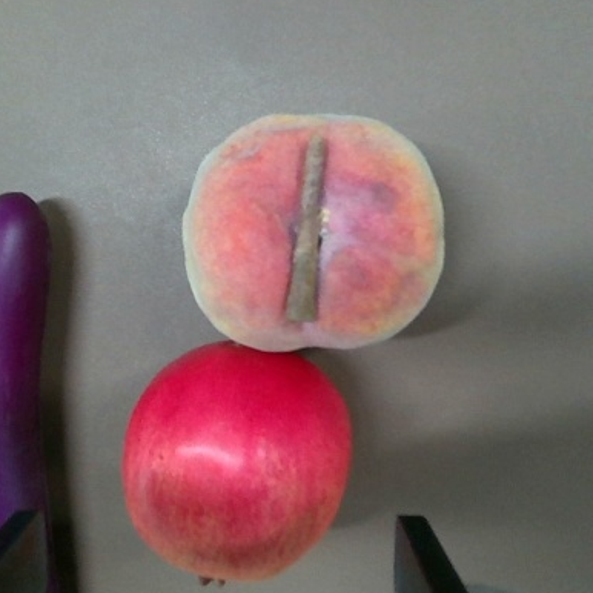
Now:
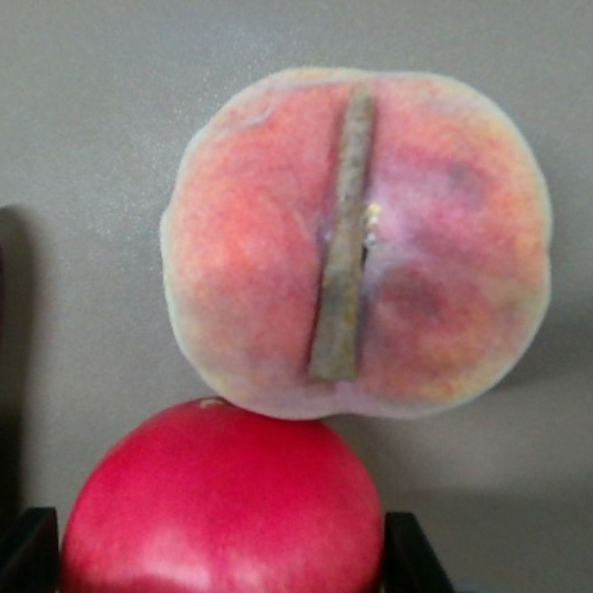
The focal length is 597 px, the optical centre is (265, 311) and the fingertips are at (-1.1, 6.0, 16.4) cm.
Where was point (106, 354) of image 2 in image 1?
[131, 312]
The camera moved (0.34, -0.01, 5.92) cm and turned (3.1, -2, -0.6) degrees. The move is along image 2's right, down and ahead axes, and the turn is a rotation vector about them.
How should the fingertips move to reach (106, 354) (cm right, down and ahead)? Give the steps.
In image 1: (131, 312)
Lens distortion: small
With the camera's turn undone = (131, 312) rotated by (-3.1, 2, 0.6) degrees = (152, 343)
Disparity in x = 152 - 106 = 46 px
Pixels from centre = 152 - 265 = -113 px
Depth = (focal length * move right - pixels from centre * move ahead) / disparity = (597 * 0.34 - (-113) * 5.92) / 46 = (202.98 - (-668.96)) / 46 = 871.94 / 46 = 19.0 cm
Right of the camera = (x - centre x) * depth / focal length = (106 - 265) * 19.0 / 597 = -5.1 cm
Down from the camera = (y - centre y) * depth / focal length = (354 - 311) * 19.0 / 597 = 1.4 cm
From the fingertips = (right, down, depth) - fingertips = (-5.1, 1.4, 19.0) - (-1.1, 6.0, 16.4) = (-4.0, -4.6, 2.6) cm
Between the fingers? no
